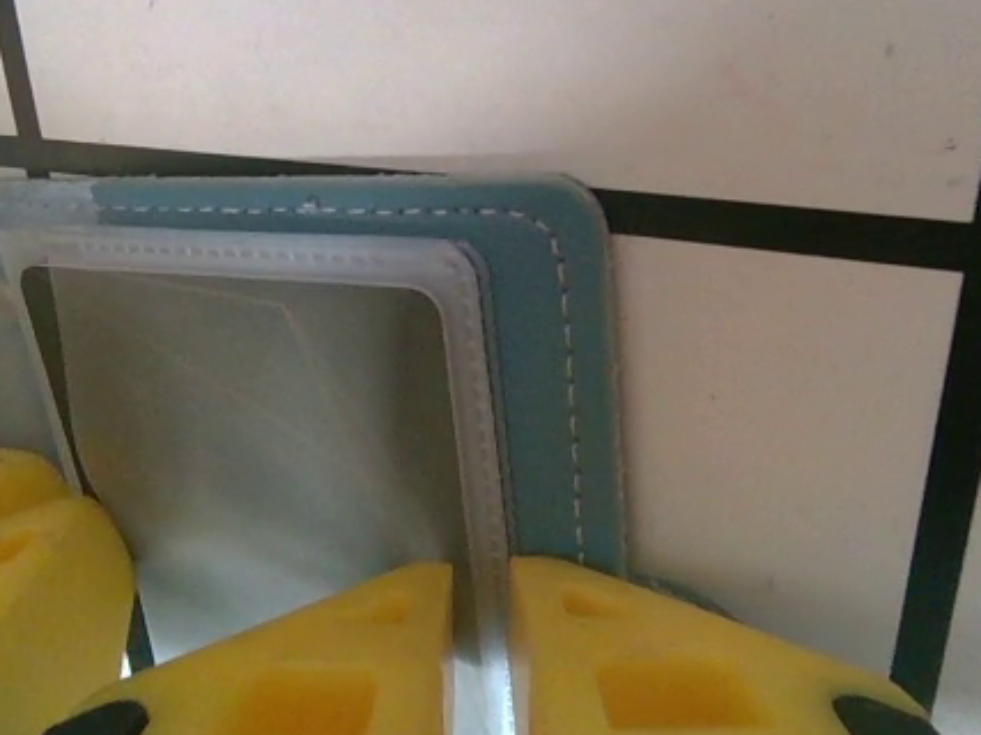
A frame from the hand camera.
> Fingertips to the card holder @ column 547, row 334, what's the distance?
approx 3.2 cm
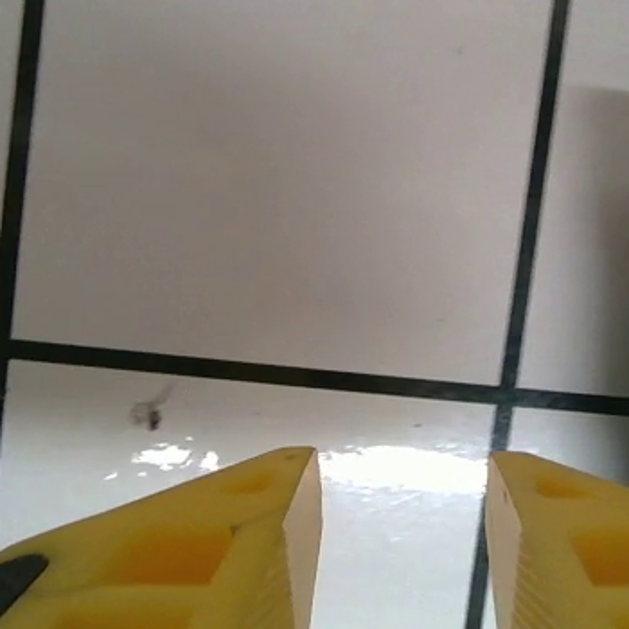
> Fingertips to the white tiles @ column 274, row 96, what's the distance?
approx 7.7 cm
